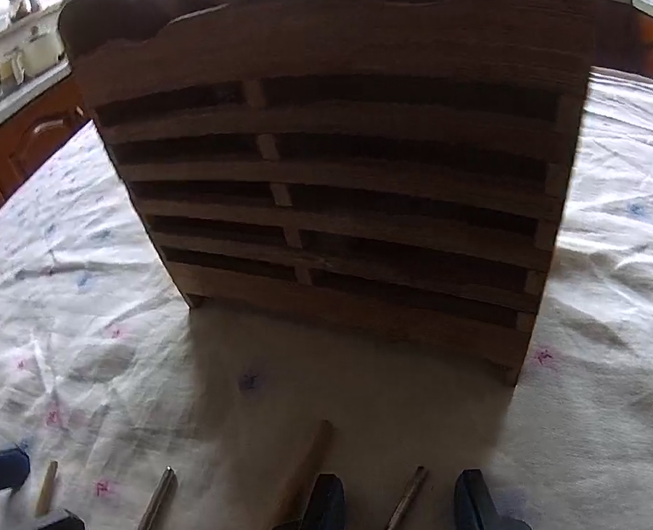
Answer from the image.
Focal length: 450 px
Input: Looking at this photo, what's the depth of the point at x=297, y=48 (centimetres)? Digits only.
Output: 9.0
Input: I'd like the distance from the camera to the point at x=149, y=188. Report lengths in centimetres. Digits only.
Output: 14.7
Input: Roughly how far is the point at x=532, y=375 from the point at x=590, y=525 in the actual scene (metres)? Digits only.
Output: 0.054
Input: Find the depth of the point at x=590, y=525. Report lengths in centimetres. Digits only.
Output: 9.1
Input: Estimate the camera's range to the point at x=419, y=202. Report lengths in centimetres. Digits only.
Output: 10.6
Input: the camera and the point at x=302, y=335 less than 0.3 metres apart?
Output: yes
